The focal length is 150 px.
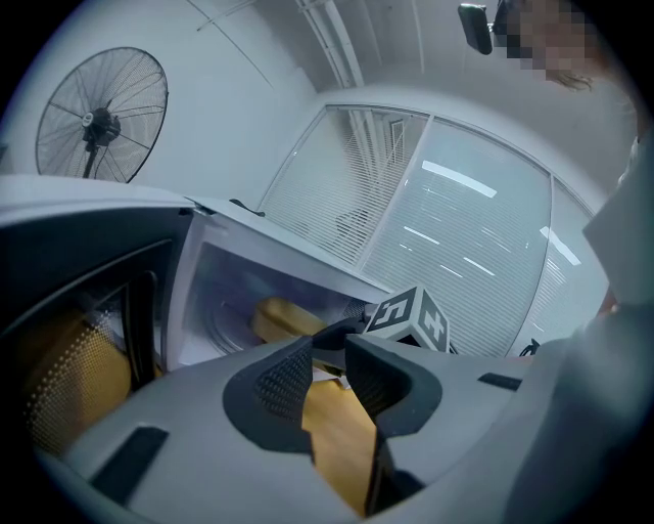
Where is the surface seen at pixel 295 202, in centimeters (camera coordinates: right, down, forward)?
(-26.0, -48.1, 120.3)

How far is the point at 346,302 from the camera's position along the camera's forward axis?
0.32 meters

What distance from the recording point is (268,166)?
1258 millimetres

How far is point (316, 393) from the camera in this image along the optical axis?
0.26m

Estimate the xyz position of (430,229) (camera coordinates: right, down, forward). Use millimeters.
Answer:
(597, -180, 789)

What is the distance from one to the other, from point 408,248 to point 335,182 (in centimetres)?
70.5

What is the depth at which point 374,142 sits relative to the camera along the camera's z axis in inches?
39.81

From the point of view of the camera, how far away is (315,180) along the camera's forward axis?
116.7cm

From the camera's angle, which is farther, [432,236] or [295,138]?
[295,138]

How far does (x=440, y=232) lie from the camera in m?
0.76

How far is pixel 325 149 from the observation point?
3.884ft

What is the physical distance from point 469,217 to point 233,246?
1.11m

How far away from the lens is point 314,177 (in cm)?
117.4

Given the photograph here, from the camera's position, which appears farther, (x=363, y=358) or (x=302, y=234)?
(x=302, y=234)

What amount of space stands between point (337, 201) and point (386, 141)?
62.7 cm

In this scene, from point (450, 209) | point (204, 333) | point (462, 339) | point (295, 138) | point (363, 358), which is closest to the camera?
point (363, 358)

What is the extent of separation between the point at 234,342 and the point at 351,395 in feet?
0.93
